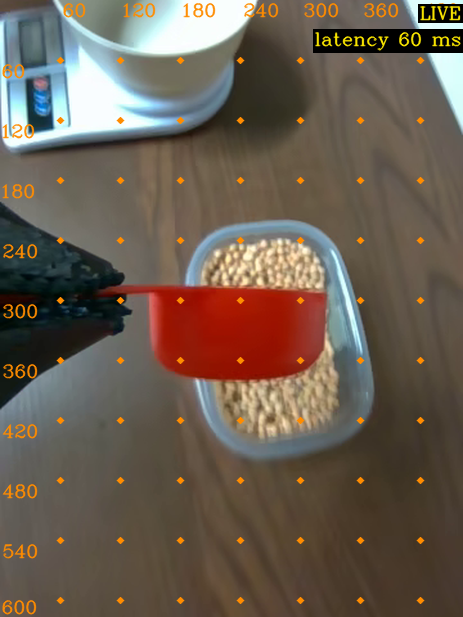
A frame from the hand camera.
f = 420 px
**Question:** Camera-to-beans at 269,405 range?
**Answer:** about 29.4 cm

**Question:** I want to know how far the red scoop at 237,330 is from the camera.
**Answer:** about 10.0 cm

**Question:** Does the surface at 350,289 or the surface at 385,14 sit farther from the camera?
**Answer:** the surface at 385,14

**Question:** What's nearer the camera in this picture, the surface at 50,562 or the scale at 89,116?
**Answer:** the surface at 50,562

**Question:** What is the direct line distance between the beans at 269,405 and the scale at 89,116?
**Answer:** about 29.7 cm

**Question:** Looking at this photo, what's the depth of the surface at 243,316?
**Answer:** about 9.9 cm

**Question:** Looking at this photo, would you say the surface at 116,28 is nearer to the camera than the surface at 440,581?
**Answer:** no

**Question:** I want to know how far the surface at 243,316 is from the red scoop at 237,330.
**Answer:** about 0.4 cm

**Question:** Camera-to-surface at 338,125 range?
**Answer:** about 42.5 cm

